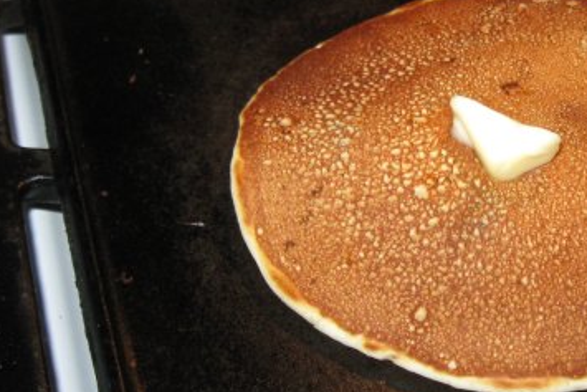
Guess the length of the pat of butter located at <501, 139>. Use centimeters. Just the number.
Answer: 3.2
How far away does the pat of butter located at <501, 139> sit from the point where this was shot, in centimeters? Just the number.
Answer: 44.2
